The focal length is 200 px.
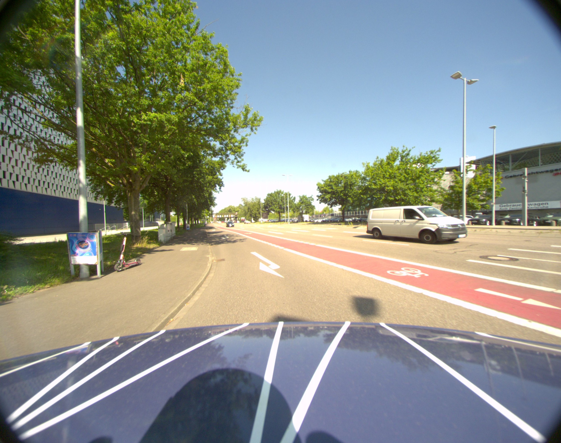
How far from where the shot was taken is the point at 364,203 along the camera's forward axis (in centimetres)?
3274

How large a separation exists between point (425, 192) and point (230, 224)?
40.8 m

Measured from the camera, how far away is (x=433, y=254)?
788cm

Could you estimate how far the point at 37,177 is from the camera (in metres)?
22.3

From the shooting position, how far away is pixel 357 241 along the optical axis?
40.9 feet

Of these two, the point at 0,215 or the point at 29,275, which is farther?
the point at 0,215

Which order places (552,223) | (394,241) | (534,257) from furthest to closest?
(552,223) → (394,241) → (534,257)

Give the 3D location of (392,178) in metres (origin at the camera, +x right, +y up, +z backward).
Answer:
(18.04, 7.44, -32.13)

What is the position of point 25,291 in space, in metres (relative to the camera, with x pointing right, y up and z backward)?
(-5.88, -1.55, -4.52)

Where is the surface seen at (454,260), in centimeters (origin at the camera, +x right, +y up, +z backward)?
(595, -126, -678)

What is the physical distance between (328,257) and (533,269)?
5716 millimetres

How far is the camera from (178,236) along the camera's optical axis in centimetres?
2162

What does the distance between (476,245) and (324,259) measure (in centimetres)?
756

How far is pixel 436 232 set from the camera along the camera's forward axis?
9.04 meters

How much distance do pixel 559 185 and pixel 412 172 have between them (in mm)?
20873

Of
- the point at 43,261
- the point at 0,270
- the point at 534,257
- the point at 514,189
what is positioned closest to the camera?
the point at 0,270

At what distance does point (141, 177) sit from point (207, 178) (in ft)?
29.0

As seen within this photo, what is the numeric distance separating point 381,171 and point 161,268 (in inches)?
1201

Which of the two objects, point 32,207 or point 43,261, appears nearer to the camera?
point 43,261

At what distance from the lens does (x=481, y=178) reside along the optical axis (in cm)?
2342

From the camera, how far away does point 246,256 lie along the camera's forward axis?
9.48m

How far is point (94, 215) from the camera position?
33.5m

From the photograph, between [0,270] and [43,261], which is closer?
[0,270]
